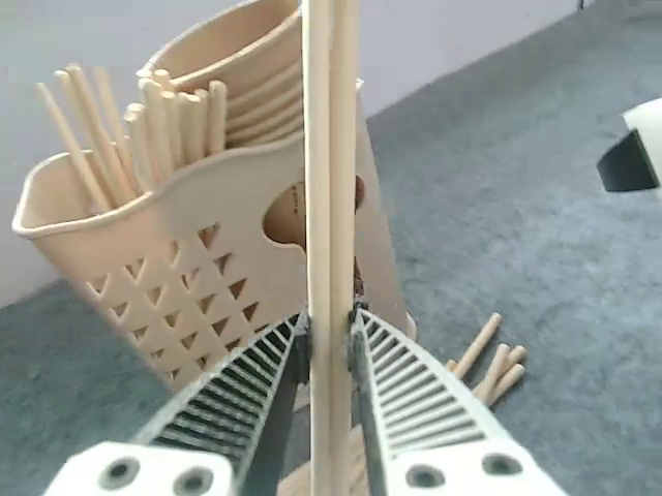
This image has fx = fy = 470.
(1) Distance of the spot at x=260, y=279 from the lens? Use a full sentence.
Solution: The z-distance from the camera to the spot at x=260, y=279 is 0.21 m.
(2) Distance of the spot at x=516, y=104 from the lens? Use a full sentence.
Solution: The z-distance from the camera to the spot at x=516, y=104 is 0.47 m.
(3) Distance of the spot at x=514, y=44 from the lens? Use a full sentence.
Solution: The z-distance from the camera to the spot at x=514, y=44 is 0.59 m.
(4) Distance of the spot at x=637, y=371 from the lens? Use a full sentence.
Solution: The z-distance from the camera to the spot at x=637, y=371 is 0.23 m.
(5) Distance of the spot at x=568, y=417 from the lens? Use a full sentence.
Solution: The z-distance from the camera to the spot at x=568, y=417 is 0.22 m.
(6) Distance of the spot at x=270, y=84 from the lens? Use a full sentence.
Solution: The z-distance from the camera to the spot at x=270, y=84 is 0.17 m.
